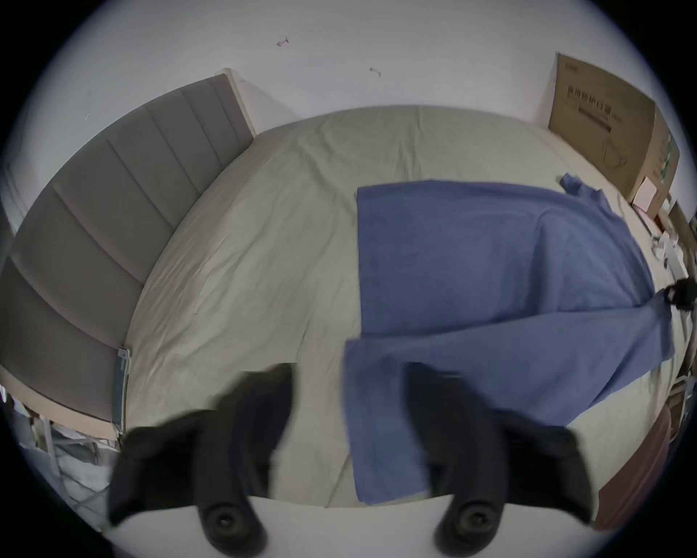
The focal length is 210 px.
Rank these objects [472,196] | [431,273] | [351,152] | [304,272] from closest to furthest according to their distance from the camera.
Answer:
1. [431,273]
2. [304,272]
3. [472,196]
4. [351,152]

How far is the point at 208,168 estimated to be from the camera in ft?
1.610

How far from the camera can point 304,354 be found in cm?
18.6

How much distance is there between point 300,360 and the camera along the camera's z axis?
18.3cm

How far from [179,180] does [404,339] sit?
0.637 m

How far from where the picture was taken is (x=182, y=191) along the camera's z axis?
1.336 feet

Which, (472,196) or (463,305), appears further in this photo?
(472,196)

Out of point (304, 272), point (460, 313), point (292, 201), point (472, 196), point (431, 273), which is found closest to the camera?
point (460, 313)

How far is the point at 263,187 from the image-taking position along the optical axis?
0.381m

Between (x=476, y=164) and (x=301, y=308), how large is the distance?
1.344 feet

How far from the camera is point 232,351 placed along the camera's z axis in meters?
0.199

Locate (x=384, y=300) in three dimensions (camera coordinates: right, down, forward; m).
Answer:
(0.036, 0.021, 0.201)

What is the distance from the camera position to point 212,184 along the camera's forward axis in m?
0.492

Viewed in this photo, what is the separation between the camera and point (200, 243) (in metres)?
0.326

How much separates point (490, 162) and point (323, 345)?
45.9 cm

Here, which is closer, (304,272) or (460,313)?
(460,313)

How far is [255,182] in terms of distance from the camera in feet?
1.329

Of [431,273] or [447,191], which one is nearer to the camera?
[431,273]

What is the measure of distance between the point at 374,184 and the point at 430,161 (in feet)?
0.451

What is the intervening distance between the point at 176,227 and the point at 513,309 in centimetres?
68.2

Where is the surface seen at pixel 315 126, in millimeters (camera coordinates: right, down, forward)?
(-115, -533, 583)

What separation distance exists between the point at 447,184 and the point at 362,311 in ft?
0.820

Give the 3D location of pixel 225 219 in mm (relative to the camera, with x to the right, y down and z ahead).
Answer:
(-242, -119, 348)
